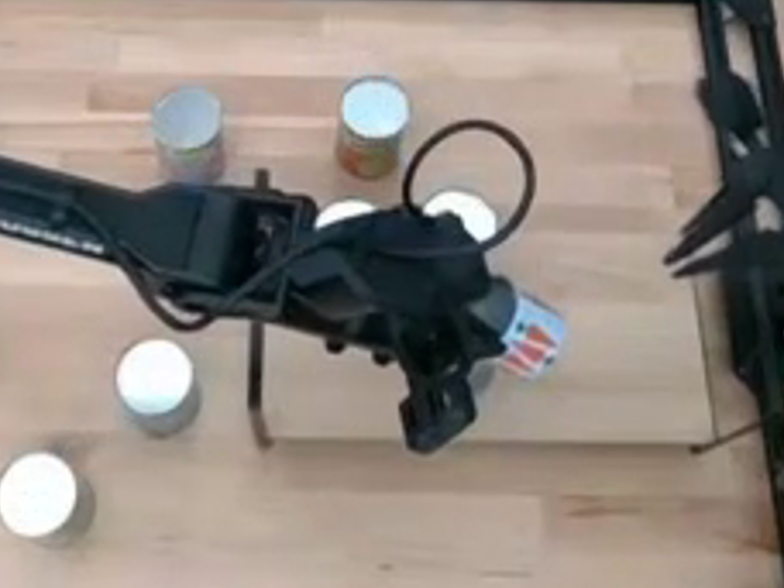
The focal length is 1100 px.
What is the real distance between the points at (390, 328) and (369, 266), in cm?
10.8
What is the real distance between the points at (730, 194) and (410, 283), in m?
0.230
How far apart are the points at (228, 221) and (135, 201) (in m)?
0.059
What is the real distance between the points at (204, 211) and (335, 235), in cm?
9.3
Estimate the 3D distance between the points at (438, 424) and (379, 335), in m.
0.070
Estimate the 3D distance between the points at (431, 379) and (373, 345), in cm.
4.7
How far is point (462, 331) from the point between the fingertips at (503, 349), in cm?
7.5
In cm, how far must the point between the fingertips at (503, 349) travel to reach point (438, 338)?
9.3
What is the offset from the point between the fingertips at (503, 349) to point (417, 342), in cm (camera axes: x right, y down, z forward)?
-7.1, -1.6, -6.8
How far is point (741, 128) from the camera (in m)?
0.730
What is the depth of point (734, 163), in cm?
71.4
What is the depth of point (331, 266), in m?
0.642
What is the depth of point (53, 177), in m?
0.673
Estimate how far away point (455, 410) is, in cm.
69.0
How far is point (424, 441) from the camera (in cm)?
70.4
